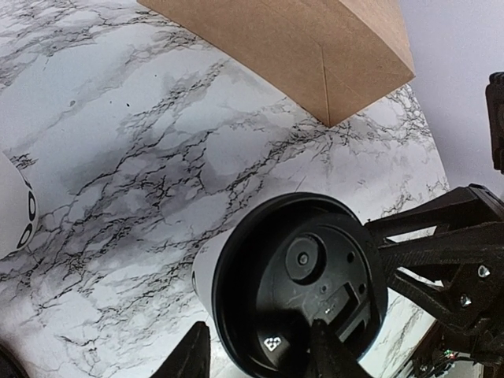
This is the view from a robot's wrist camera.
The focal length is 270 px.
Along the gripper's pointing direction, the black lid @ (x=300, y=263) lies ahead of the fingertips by 0.017m.
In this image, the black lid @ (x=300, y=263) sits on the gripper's right.
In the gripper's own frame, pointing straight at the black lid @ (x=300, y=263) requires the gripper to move up.
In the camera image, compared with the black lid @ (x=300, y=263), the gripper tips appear lower.
